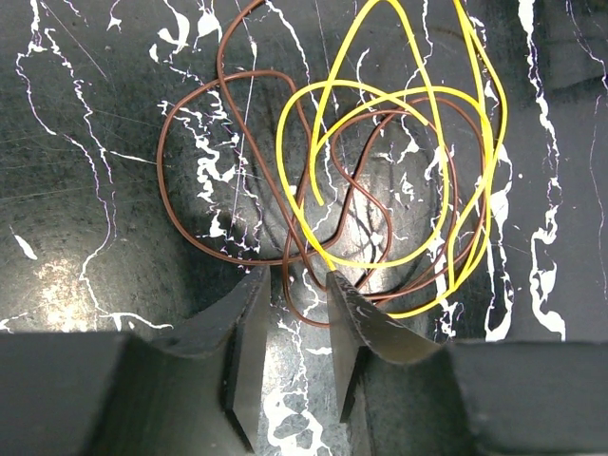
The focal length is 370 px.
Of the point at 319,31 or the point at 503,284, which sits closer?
the point at 319,31

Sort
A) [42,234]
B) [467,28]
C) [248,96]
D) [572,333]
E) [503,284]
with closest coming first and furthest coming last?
[42,234], [248,96], [467,28], [503,284], [572,333]

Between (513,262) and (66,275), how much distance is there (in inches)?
8.78

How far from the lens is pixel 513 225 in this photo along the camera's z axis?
211mm

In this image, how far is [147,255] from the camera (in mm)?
146

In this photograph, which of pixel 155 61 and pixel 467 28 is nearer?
pixel 155 61

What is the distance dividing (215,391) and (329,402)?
0.125 metres

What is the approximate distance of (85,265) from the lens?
0.454 ft

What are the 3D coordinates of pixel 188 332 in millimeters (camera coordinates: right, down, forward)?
(-26, 23, 83)

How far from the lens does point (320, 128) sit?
16.6cm

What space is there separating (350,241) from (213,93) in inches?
3.47

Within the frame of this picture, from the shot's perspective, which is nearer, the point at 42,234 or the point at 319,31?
the point at 42,234

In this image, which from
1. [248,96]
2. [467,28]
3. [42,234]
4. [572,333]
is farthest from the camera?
[572,333]

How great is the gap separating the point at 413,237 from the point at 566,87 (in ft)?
0.447

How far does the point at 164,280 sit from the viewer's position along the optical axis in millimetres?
149

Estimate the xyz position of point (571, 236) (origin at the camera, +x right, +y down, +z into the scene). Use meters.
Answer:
(0.166, 0.003, 0.228)

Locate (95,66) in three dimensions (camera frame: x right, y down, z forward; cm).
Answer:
(-7.7, -6.1, 13.4)

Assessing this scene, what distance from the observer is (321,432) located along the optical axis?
7.04 inches

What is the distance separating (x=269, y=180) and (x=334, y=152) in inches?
1.33

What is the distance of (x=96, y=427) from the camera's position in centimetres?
3.1

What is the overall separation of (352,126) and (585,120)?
0.160 metres

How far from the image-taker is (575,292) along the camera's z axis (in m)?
0.234

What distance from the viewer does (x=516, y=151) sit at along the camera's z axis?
0.207 m
